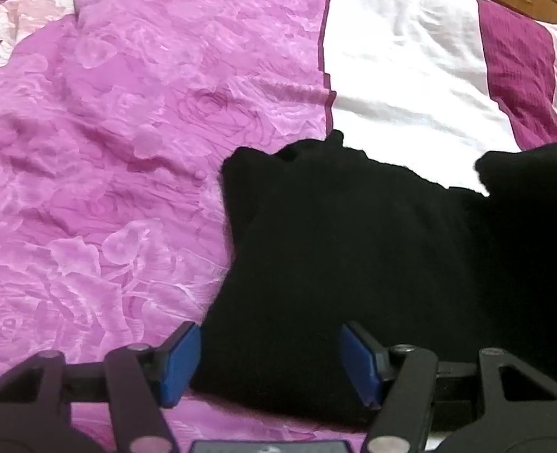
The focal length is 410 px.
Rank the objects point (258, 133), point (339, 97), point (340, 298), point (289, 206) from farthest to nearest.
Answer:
point (339, 97)
point (258, 133)
point (289, 206)
point (340, 298)

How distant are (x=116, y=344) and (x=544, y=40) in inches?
33.56

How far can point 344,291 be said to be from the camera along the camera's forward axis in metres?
0.24

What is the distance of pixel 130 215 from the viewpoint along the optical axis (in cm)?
26.5

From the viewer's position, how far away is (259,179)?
0.29 metres

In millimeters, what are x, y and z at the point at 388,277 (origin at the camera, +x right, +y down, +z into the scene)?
(72, 33, 258)

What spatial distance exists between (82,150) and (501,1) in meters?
2.44

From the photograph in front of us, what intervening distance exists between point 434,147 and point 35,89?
0.44 m

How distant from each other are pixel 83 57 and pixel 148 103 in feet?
0.38

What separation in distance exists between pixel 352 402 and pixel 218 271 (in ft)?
0.37

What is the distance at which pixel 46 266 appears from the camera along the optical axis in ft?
0.71

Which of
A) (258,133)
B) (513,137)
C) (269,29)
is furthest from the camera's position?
(269,29)

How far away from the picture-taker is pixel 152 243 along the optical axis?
0.829ft

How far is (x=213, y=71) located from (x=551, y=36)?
69.1 centimetres

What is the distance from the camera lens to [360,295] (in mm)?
240

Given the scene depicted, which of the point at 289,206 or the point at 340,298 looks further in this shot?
the point at 289,206

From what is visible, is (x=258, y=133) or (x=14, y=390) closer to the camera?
(x=14, y=390)

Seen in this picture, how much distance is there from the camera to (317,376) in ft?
0.67

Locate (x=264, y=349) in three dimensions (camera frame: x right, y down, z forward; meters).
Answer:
(-0.007, 0.064, 0.204)

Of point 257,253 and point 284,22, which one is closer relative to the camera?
point 257,253

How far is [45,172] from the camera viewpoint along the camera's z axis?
26.8 cm

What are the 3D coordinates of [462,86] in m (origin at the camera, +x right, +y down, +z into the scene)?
(0.298, -0.226, 0.582)

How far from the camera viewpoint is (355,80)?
50.0 cm
